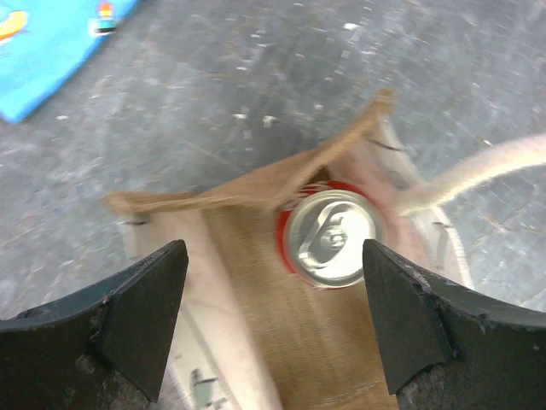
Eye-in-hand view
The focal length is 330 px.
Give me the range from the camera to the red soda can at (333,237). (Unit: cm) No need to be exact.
approximately 18 cm
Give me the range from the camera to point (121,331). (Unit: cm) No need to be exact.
approximately 9 cm
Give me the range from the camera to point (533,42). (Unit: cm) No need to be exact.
approximately 29 cm
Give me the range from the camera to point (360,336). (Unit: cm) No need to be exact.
approximately 29 cm
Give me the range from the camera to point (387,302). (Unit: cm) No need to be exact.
approximately 12 cm
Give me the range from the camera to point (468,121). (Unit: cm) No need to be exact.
approximately 30 cm
